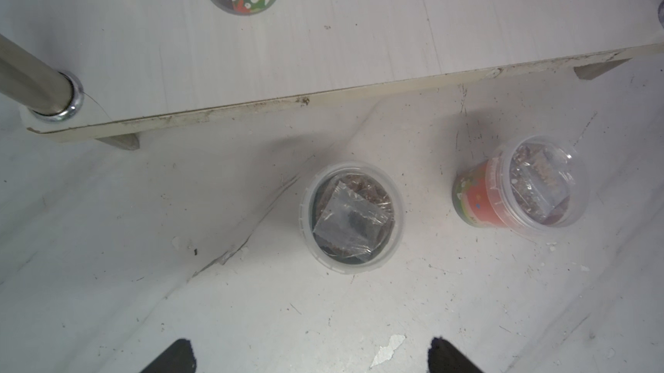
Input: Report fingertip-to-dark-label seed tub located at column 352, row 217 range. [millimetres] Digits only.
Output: 91
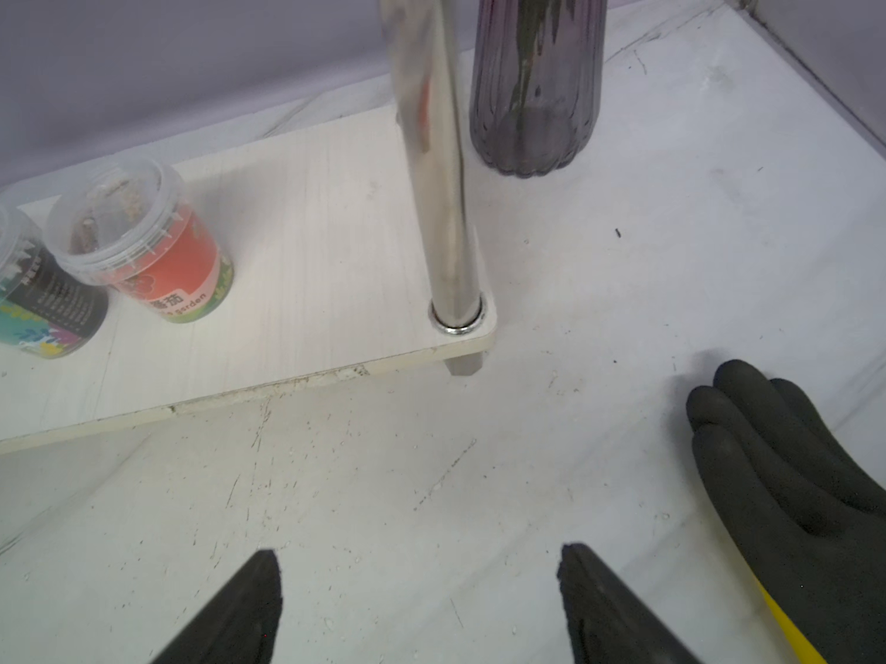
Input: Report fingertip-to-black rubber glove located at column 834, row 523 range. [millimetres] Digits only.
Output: 202
